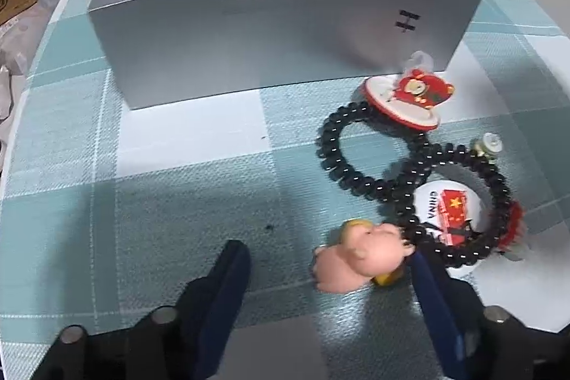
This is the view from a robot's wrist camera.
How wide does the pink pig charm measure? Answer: 0.9 inches.
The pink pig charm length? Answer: 1.4 inches.
